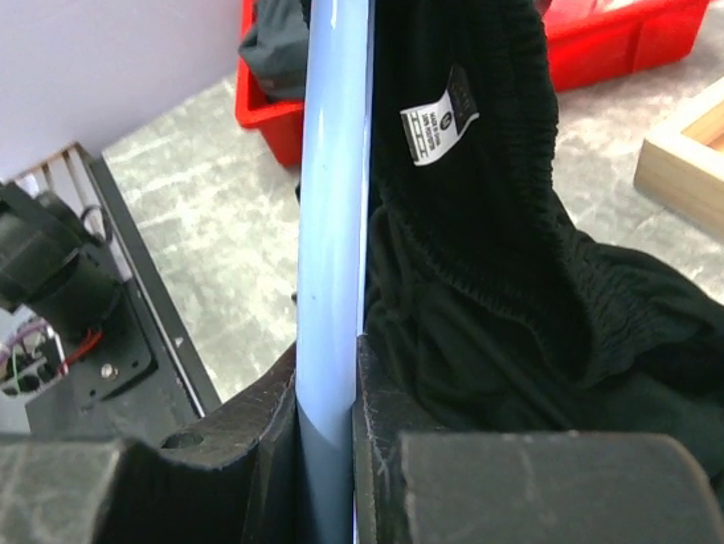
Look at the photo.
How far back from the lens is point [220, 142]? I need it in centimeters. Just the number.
59.7
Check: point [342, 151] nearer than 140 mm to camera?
yes
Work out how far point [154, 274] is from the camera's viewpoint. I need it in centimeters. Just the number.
49.7
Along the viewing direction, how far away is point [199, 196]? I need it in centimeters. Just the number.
54.9
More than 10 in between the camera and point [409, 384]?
yes
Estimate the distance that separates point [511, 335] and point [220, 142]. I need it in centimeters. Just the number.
43.1
